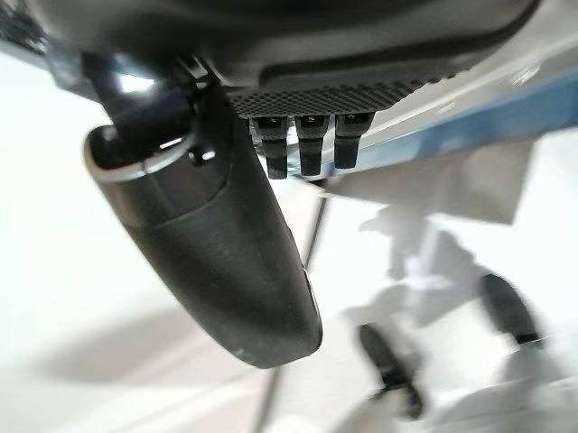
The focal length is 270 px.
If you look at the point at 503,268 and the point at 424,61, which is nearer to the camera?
the point at 424,61

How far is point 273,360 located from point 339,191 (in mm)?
711

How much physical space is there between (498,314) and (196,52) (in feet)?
2.223

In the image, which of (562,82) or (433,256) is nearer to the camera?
(562,82)

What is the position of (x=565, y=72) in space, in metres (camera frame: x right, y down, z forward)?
(0.113, -0.063, 0.109)

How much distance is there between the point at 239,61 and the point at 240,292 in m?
0.048

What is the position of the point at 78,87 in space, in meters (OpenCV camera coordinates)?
(-0.034, -0.023, 0.045)

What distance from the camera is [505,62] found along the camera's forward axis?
12.5 centimetres

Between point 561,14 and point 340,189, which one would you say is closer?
point 561,14

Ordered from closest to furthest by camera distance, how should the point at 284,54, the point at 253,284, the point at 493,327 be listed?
the point at 284,54, the point at 253,284, the point at 493,327

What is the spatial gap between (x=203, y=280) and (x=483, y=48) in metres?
0.069

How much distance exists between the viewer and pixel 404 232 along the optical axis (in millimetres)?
672

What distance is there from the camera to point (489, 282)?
0.565 metres

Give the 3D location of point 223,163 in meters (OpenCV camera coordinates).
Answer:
(-0.012, -0.011, 0.050)

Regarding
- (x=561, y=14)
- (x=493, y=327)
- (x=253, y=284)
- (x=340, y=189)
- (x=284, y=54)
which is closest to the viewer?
(x=284, y=54)

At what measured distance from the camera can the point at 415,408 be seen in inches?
22.84

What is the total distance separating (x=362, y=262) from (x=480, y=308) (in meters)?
0.264

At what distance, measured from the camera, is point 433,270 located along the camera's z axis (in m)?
0.632

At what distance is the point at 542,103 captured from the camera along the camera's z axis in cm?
12.6

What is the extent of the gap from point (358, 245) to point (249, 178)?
70.3 cm

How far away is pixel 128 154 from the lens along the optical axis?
0.155 feet

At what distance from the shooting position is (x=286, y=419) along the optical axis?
0.772 metres

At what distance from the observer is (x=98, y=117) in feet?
0.932
